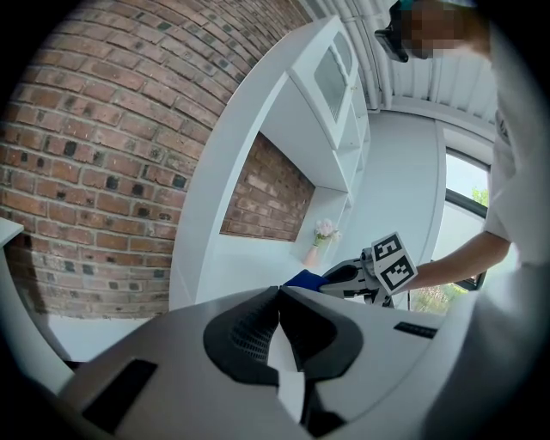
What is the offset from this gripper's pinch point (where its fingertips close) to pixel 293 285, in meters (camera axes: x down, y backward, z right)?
(0.097, -0.174, 0.027)

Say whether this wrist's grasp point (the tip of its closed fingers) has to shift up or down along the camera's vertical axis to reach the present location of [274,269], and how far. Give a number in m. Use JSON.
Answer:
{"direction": "down", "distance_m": 0.155}

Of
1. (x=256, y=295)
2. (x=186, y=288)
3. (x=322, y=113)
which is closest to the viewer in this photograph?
(x=256, y=295)

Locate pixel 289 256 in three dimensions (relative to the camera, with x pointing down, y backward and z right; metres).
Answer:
(0.226, -0.815, 0.068)

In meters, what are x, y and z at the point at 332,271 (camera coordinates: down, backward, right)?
(0.122, -0.288, 0.128)

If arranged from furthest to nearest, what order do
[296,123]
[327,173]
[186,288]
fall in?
[327,173] → [296,123] → [186,288]

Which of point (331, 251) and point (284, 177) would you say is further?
point (331, 251)

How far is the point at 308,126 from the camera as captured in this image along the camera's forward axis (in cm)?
33.4

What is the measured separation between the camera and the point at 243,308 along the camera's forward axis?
0.069 meters

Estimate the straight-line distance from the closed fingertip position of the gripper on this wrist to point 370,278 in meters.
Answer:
0.202

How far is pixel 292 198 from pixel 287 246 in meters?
0.321

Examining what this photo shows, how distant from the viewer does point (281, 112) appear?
1.009ft

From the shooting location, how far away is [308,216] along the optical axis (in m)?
0.865

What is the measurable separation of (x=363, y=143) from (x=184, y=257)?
1408 mm

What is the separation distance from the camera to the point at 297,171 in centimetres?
80.3

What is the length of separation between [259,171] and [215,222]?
0.466 meters

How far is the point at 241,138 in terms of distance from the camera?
19.3 centimetres

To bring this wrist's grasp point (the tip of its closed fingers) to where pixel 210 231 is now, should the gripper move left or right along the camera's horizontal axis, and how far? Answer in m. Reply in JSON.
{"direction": "left", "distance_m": 0.117}

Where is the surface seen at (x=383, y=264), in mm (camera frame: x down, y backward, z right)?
(73, -180, 179)

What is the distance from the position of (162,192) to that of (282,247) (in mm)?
664

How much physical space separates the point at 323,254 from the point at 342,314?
29.61 inches

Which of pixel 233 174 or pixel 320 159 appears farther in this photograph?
pixel 320 159

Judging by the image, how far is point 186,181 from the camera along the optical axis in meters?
0.377

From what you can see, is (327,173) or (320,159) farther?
(327,173)

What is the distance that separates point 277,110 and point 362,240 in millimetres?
1166

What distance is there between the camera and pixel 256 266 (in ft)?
1.649

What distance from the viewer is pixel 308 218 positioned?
86.0 cm
